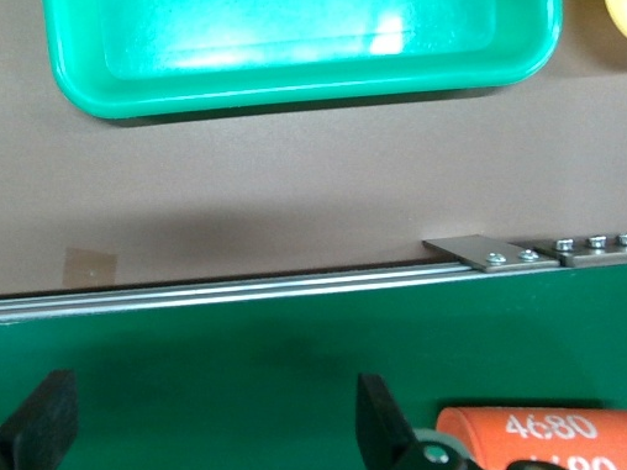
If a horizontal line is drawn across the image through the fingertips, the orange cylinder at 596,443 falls below it.
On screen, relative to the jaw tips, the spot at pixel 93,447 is lower.
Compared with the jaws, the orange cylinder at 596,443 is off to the right.
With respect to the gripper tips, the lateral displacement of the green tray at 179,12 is 3 centimetres to the left.
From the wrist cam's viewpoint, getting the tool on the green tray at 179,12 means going up.
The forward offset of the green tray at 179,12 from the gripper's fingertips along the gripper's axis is 11 centimetres.
